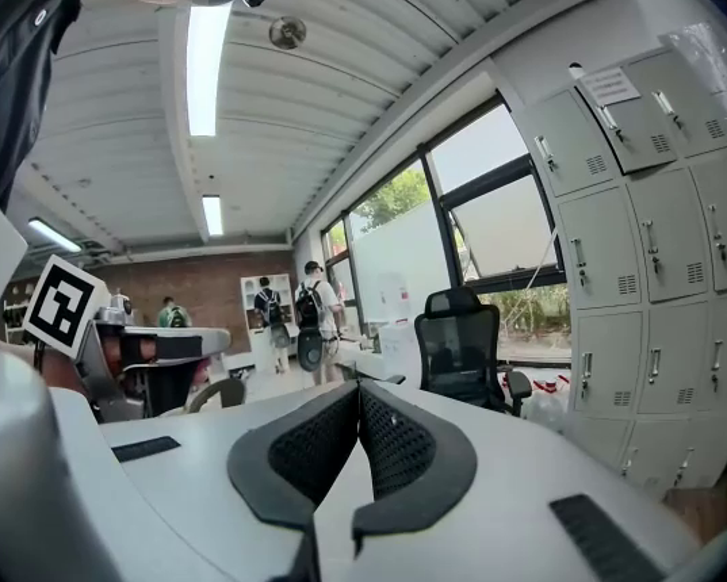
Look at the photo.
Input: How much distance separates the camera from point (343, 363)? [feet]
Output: 10.3 feet
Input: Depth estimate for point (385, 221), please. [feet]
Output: 8.1 feet
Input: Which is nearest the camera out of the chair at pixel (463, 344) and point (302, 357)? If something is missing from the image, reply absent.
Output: The chair at pixel (463, 344)
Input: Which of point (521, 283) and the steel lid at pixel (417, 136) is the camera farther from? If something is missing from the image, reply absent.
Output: absent
